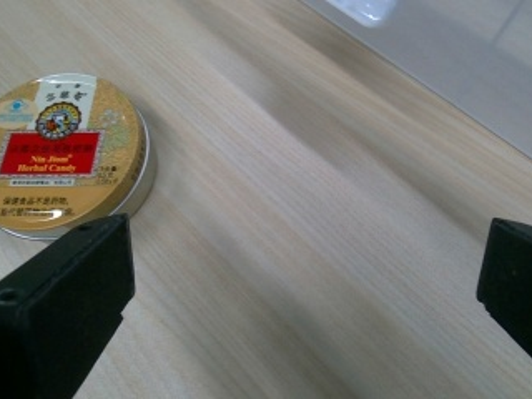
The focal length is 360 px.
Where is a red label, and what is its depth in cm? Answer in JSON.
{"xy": [35, 157], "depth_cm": 13.8}
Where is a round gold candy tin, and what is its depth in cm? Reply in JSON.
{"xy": [60, 160], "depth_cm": 13.7}
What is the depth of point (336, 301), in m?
0.137
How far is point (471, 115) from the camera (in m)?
0.164
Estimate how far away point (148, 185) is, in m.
0.152
